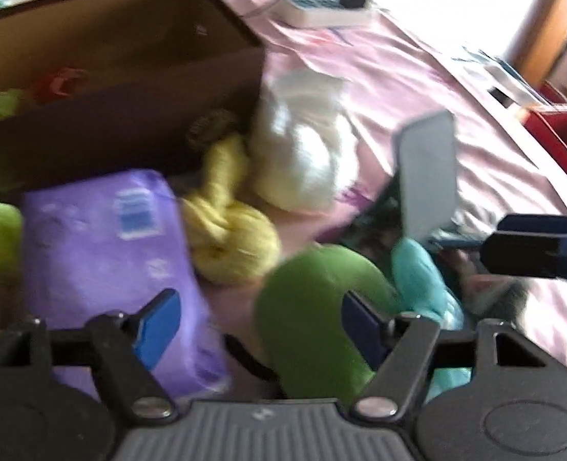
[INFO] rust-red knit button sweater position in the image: not in this picture
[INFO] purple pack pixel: (105,243)
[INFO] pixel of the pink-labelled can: not in frame
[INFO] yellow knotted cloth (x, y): (228,232)
